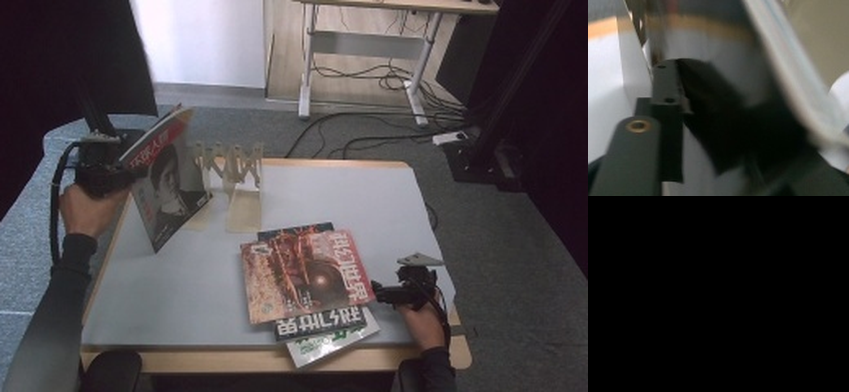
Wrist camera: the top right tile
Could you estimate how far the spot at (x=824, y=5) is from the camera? approximately 0.316 m
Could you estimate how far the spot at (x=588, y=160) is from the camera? approximately 0.292 m
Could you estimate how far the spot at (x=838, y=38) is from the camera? approximately 0.316 m
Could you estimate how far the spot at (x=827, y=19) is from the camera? approximately 0.320 m
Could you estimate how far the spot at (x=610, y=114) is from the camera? approximately 0.324 m
